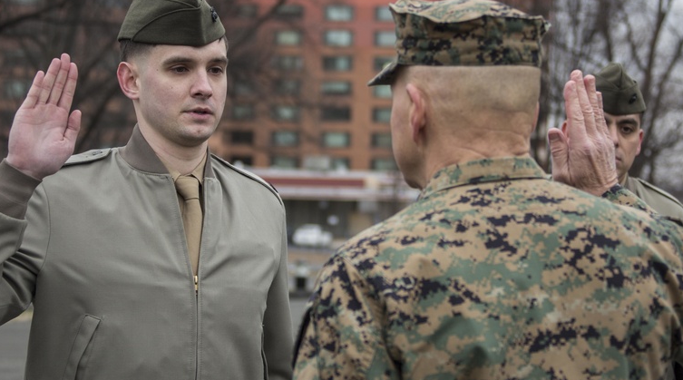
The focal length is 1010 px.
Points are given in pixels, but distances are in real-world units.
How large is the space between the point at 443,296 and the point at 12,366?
11.6m

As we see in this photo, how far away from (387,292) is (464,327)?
18cm

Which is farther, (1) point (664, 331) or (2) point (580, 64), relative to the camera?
(2) point (580, 64)

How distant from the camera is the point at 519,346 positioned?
6.86 feet

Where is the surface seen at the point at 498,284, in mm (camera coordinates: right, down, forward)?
(327, 197, 2109)

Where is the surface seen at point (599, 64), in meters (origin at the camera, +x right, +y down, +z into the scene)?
(6.21, -3.02, 24.53)

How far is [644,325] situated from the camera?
7.13 ft

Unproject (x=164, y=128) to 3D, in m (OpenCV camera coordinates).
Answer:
(-0.61, -0.21, 3.48)

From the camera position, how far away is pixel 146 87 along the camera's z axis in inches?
138

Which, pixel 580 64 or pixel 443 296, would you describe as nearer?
pixel 443 296

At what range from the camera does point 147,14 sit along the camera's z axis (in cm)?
349

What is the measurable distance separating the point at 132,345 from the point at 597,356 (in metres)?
1.52

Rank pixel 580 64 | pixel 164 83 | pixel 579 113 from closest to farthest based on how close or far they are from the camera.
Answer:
pixel 579 113, pixel 164 83, pixel 580 64

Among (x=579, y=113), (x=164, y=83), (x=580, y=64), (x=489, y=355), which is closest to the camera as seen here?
(x=489, y=355)

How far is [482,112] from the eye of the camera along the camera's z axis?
87.6 inches

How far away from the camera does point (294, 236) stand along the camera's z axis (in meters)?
67.9

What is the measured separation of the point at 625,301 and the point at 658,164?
2954 centimetres

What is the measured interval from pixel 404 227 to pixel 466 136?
0.26m

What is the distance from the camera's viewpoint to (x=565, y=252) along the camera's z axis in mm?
2168

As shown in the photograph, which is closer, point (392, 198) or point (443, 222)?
point (443, 222)

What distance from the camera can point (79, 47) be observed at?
2530cm

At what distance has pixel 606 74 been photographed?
474cm

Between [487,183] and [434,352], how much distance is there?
0.42 meters
